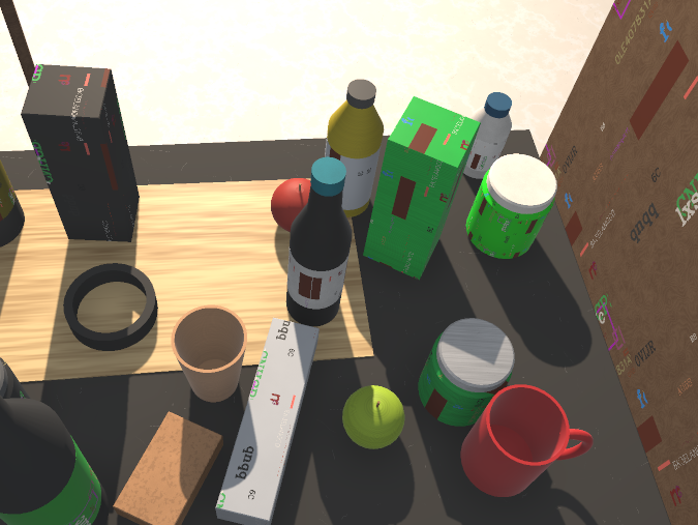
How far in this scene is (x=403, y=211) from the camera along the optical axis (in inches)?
30.68

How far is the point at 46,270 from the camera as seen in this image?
820 millimetres

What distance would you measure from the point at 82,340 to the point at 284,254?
24.2cm

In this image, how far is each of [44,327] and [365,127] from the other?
1.314ft

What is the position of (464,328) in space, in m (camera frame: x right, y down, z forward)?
(0.112, 0.064, 0.720)

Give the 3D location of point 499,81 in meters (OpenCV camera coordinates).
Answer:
(0.430, -0.515, 2.122)

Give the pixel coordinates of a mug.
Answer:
[522, 436]

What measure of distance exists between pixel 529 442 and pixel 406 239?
0.247m

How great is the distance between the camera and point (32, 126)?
689 mm

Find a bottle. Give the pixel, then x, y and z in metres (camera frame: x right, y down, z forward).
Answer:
(319, 248), at (-0.028, -0.014, 0.693)

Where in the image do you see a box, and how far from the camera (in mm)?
(418, 184), 737 mm

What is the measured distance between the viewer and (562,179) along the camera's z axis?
102.1 cm

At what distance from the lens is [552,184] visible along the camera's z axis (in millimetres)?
826

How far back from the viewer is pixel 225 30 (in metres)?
2.124

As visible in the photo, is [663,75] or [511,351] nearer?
[511,351]

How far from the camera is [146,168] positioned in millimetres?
913

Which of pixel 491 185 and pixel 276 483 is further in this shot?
pixel 491 185

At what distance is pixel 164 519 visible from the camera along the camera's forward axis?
667 mm

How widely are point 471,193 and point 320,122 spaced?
108.8cm

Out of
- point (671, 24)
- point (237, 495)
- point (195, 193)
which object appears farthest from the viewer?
point (195, 193)
